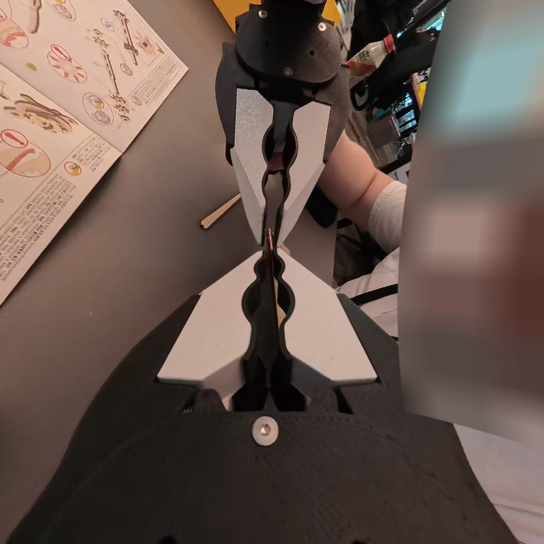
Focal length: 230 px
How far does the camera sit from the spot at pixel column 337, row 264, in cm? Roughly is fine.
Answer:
196
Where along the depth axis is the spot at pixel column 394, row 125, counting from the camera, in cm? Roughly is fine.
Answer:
361
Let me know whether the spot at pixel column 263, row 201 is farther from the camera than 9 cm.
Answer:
yes
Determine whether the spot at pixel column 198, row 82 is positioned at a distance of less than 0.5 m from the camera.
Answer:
yes
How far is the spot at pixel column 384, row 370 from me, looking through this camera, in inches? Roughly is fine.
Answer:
3
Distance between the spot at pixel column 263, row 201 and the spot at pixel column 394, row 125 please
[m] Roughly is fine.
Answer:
4.58
